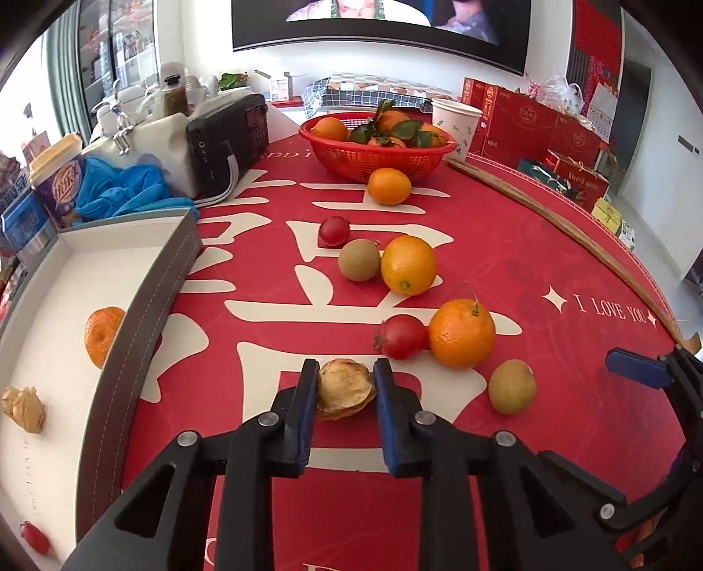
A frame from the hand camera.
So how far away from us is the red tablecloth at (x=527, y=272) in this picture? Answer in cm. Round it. 18 centimetres
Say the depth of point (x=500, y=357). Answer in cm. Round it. 13 centimetres
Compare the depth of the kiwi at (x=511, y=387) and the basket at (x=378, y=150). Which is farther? the basket
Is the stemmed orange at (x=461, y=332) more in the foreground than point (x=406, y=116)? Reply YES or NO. YES
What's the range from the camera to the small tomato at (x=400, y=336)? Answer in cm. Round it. 12 centimetres
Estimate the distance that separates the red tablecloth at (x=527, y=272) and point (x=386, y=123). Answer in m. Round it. 0.18 metres
